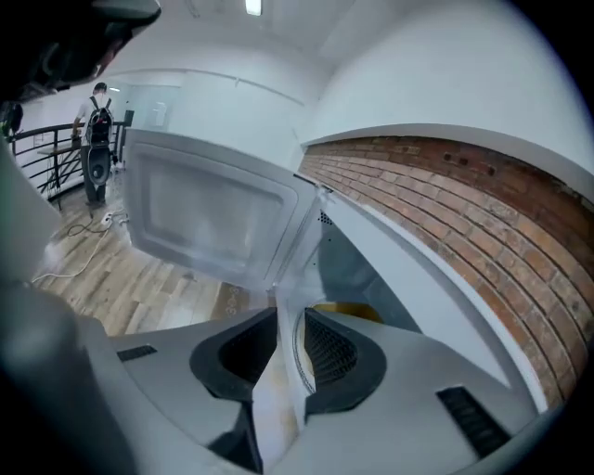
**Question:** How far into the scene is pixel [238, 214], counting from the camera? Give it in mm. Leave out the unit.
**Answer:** 202

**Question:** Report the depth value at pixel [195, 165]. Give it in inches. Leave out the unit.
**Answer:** 6.2

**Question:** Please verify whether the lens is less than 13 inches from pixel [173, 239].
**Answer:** Yes.

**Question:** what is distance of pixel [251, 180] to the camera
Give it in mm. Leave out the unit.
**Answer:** 174

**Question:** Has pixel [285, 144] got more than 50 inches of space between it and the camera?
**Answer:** Yes.

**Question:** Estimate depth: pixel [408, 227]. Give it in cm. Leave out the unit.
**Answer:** 49.1

